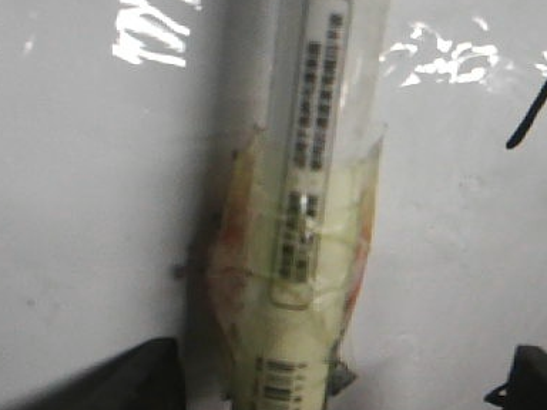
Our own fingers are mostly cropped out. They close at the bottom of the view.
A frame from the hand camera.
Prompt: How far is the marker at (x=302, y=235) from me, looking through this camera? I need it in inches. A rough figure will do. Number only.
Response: 4

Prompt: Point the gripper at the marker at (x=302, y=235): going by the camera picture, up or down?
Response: up

